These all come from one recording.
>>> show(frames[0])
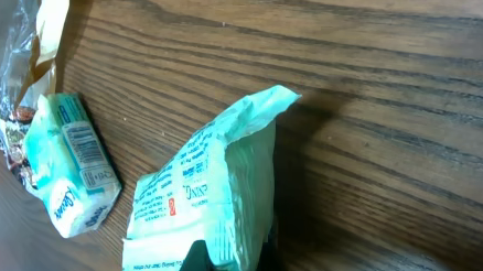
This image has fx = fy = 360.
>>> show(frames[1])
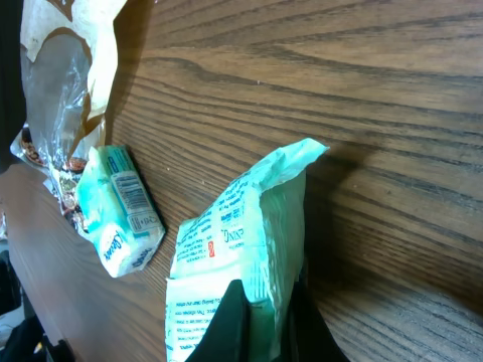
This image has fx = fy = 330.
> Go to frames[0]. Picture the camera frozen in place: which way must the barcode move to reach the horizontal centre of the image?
Right.
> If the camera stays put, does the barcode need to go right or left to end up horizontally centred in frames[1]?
Right.
